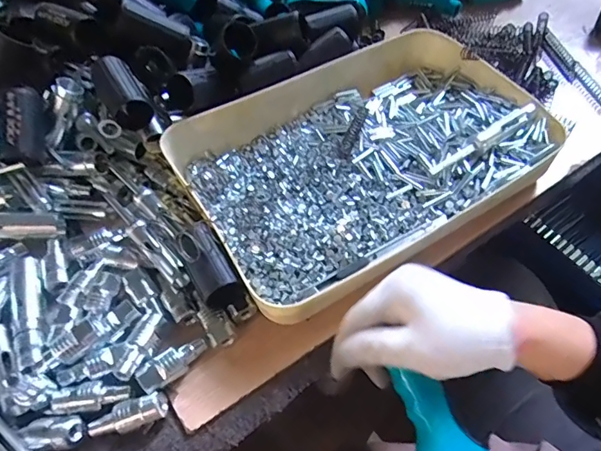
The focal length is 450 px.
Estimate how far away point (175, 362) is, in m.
0.33
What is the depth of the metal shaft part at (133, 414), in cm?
31.8
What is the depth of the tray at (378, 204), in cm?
42.9
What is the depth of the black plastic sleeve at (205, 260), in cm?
35.0
